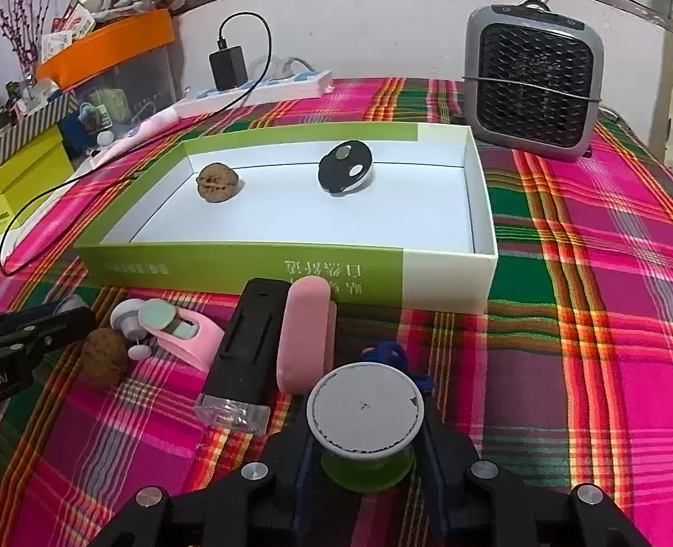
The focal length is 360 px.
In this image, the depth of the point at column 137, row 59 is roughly 47 centimeters.
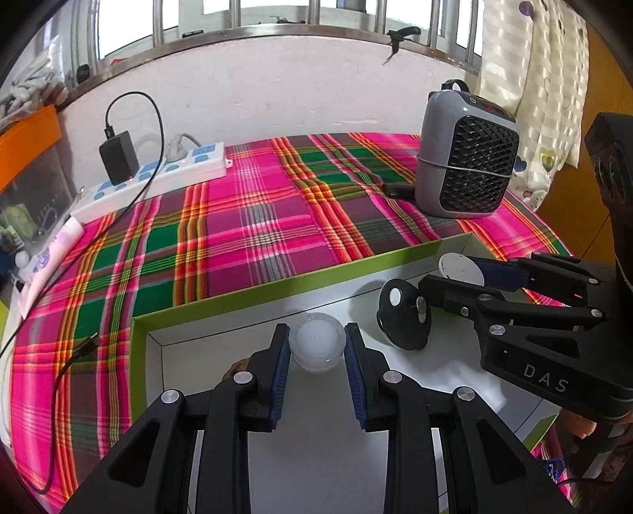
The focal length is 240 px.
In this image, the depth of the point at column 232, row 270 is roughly 17 centimeters.
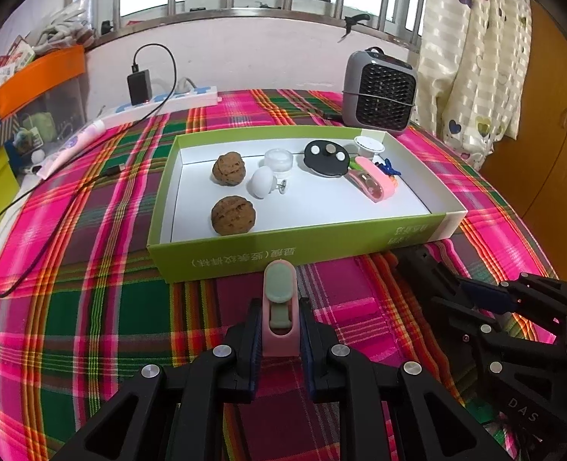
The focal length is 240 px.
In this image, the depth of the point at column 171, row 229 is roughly 16 centimeters.
